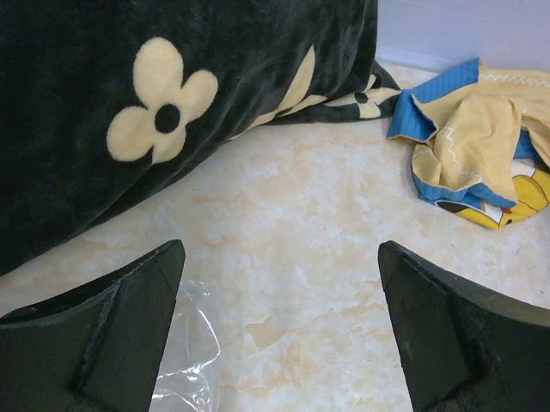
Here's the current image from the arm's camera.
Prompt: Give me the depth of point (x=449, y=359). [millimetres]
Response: 86 mm.

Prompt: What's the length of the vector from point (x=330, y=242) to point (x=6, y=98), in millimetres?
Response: 332 mm.

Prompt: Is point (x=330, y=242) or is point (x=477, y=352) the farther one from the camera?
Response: Point (x=330, y=242).

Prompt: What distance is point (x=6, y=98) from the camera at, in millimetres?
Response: 201 mm.

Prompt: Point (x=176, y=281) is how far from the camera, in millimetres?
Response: 136 mm.

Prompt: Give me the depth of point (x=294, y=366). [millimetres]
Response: 344 mm.

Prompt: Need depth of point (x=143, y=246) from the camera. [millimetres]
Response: 368 mm.

